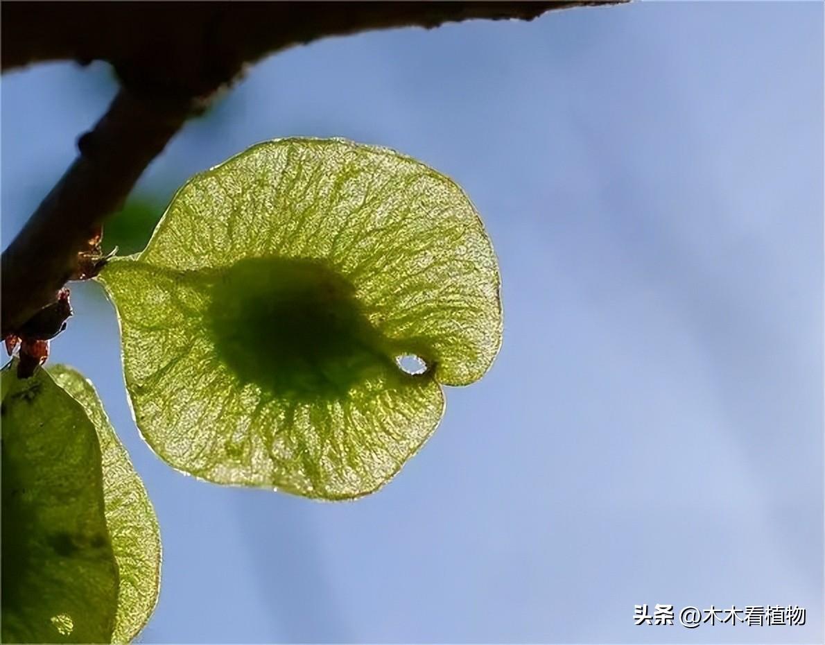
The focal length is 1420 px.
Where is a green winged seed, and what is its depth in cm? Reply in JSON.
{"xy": [305, 317], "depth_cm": 5.4}
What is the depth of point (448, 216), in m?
0.053
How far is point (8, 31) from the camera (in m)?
0.036
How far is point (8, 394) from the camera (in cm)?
4.9
